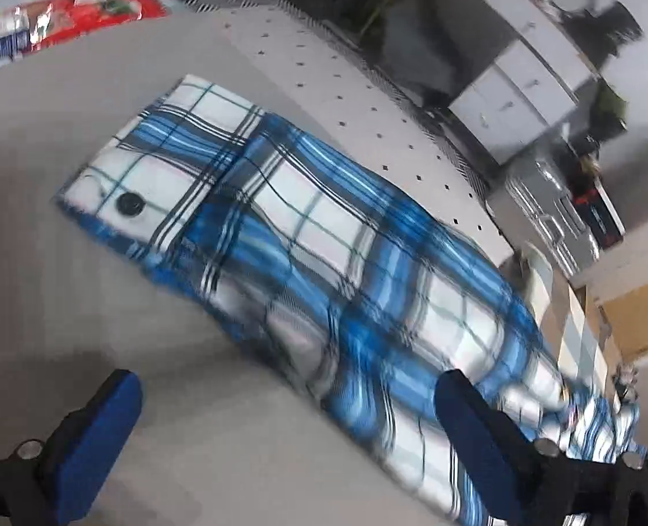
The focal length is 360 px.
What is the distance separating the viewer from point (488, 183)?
1.41m

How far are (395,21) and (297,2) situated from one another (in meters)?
0.48

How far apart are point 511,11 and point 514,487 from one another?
58.35 inches

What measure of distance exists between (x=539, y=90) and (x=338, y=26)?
898mm

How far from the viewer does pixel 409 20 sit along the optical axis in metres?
1.25

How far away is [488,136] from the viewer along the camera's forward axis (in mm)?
1323

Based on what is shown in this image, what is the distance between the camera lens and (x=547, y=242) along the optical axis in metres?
1.16

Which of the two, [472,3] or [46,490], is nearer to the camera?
[46,490]

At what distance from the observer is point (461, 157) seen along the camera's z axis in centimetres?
140.4

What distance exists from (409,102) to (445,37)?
353mm

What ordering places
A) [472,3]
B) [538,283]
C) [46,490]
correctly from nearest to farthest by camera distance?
[46,490]
[538,283]
[472,3]

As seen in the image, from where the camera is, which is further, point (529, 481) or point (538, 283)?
point (538, 283)

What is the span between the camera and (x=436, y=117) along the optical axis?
4.611 ft

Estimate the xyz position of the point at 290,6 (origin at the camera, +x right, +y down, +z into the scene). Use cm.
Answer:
(-13.3, -122.5, 138.1)

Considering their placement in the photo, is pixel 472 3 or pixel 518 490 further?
pixel 472 3

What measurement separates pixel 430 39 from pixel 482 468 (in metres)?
1.62

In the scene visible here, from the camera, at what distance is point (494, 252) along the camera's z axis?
1.20m

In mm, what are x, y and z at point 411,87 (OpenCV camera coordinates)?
(388, -755, 1385)

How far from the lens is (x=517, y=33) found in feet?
3.27

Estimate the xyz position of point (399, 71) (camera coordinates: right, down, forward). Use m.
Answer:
(0.340, -0.826, 1.367)

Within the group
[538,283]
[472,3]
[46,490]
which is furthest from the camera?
[472,3]

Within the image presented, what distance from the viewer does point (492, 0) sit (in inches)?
37.65

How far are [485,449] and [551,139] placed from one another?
4.915 ft
